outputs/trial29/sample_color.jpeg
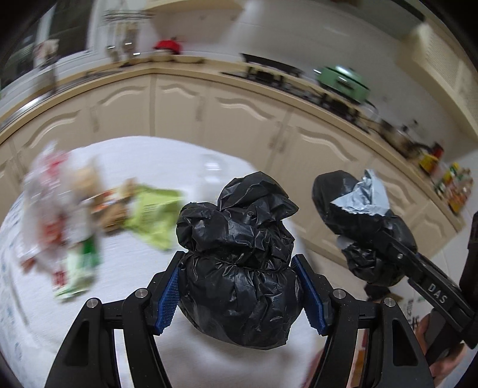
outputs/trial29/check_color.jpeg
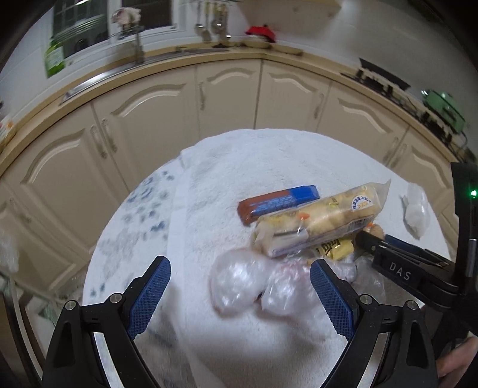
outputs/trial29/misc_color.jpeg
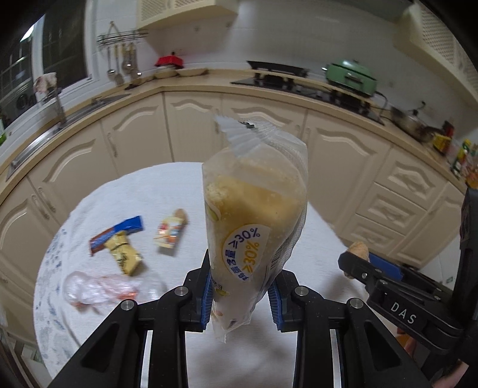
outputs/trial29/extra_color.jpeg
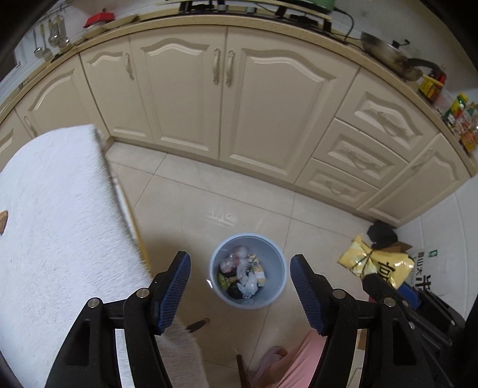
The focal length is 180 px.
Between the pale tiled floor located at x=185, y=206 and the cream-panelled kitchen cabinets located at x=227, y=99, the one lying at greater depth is the pale tiled floor.
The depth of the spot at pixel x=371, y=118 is 45.7 cm.
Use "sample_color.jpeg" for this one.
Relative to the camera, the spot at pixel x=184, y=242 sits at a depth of 11.0 cm.
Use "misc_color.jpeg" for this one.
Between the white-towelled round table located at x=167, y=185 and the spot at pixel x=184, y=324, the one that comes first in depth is the spot at pixel x=184, y=324.
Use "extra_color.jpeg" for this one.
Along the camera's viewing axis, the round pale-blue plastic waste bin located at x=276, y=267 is 61.6 cm out.
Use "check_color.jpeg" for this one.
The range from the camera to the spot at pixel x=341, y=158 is 31.0 cm.
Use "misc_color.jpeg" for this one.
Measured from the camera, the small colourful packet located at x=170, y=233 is 27.9 cm away.
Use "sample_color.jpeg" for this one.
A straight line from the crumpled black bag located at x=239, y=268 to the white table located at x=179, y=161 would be 29.2 cm long.
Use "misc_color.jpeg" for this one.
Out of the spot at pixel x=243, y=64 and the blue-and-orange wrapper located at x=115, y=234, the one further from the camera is the spot at pixel x=243, y=64.
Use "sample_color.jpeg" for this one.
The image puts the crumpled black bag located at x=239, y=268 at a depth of 9.3 cm.
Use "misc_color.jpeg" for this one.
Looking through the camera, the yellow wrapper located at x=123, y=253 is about 23.6 cm away.
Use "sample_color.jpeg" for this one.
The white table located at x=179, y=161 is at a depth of 33.3 cm.
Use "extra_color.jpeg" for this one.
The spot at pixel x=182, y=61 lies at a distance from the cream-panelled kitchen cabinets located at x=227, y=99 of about 22.2 cm.
